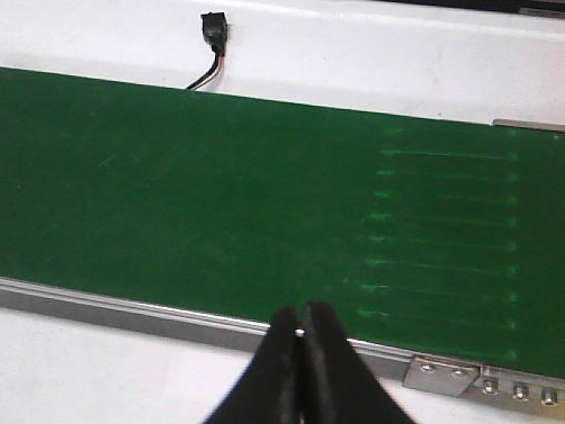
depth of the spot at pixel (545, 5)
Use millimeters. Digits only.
464
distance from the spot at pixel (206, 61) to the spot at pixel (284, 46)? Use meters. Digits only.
0.068
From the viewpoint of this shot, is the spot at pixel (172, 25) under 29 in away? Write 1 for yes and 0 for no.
1
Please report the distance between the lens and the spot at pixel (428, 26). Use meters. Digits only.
0.472
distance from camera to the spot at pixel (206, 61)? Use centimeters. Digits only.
47.8
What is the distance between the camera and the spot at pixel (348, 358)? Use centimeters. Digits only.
9.0
